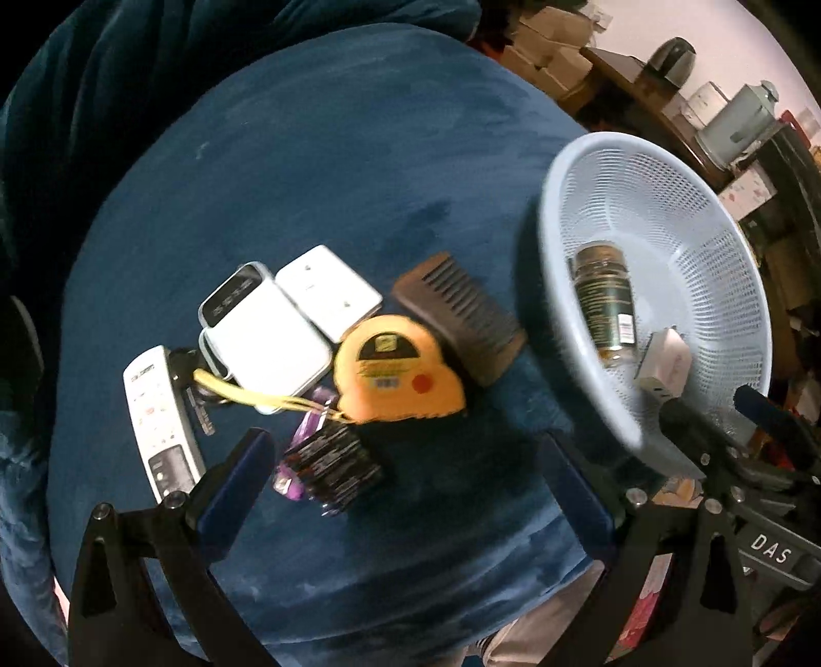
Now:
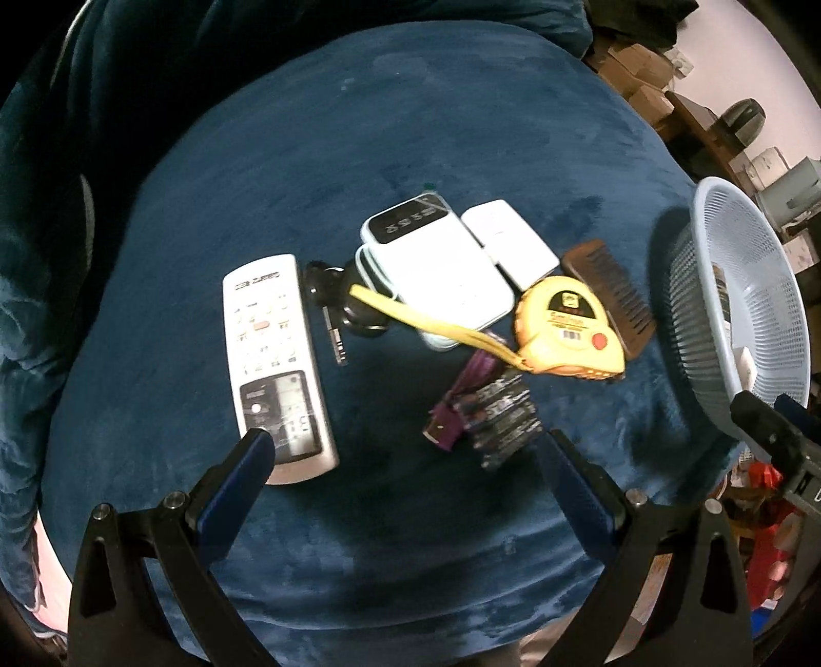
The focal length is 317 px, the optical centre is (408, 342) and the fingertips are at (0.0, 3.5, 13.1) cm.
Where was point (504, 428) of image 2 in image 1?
[335, 480]
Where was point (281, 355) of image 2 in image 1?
[165, 434]
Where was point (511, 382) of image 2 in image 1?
[335, 437]
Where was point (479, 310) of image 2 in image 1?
[297, 372]
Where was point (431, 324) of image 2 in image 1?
[251, 397]
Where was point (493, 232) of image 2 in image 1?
[305, 288]
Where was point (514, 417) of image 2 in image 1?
[345, 468]
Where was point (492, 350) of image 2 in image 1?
[311, 410]
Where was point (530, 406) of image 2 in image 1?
[363, 455]
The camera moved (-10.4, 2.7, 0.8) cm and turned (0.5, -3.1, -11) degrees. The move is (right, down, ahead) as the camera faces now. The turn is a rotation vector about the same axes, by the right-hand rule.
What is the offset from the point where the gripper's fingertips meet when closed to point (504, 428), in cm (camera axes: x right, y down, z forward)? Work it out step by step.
Match in image 1: (335, 480)
Lens distortion: too large to triangulate
Depth by eye ≈ 16.8 cm
Right of the camera ≈ 5.4 cm
Down from the camera ≈ 4.8 cm
From the fingertips = (right, down, depth) - fingertips = (5.4, 4.8, 16.8) - (0.0, 3.5, 13.1) = (5.4, 1.3, 3.7) cm
Would closing now pinch that exact spot? no
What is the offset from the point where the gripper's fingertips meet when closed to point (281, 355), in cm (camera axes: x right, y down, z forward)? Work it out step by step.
Match in image 1: (165, 434)
Lens distortion: too large to triangulate
Depth by eye ≈ 17.5 cm
Right of the camera ≈ -7.4 cm
Down from the camera ≈ 0.8 cm
From the fingertips = (right, down, depth) - fingertips = (-7.4, 0.8, 17.5) - (0.0, 3.5, 13.1) = (-7.4, -2.7, 4.4) cm
Would closing now pinch that exact spot? no
